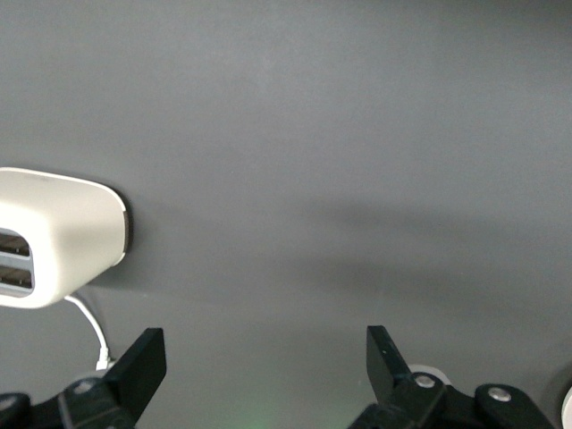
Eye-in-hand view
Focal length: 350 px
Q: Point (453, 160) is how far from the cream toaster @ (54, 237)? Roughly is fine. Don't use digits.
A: Five hundred twelve millimetres
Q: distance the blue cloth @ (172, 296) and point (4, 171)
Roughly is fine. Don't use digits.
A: Blue cloth not found
